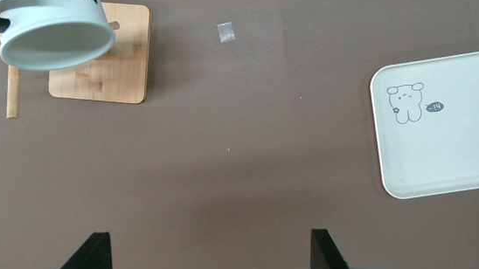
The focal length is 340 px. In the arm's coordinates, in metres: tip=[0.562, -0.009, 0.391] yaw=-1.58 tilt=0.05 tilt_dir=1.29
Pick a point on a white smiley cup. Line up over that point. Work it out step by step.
White smiley cup: pixel (50, 23)
Where the gripper would land: (239, 129)
Offset right in the picture ≈ -0.133 m
Offset up in the picture ≈ 0.124 m
Picture right, in the arm's axes = (cos(yaw), sin(yaw)) = (cos(-1.58), sin(-1.58)) = (-0.009, -1.000)
Picture up, in the arm's axes = (-sin(yaw), cos(yaw)) = (1.000, -0.009)
Move = offset right · picture right + offset up · picture up = -0.133 · (-0.009, -1.000) + 0.124 · (1.000, -0.009) = (0.125, 0.132) m
Goal = tip + move = (0.562, -0.009) + (0.125, 0.132) = (0.687, 0.123) m
Length of the move = √(0.125² + 0.132²) = 0.182 m
Lined up already (within 0.02 m)? 0.182 ≥ 0.02, so no
